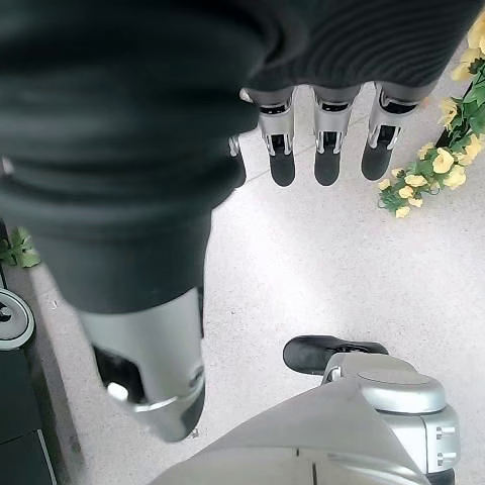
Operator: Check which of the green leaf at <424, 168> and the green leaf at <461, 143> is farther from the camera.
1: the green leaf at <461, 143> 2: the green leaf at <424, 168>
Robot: 2: the green leaf at <424, 168>
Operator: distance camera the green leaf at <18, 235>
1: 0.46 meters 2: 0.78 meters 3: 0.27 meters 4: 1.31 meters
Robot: 2: 0.78 meters
